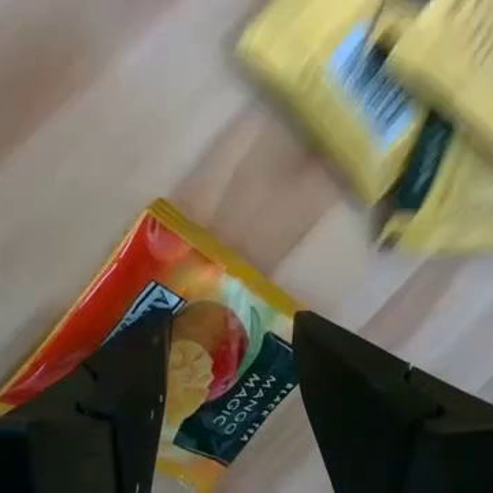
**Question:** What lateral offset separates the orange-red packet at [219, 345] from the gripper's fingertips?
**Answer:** It comes to 0.4 cm left.

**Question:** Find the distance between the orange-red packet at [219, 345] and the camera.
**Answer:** It's 10.1 cm away.

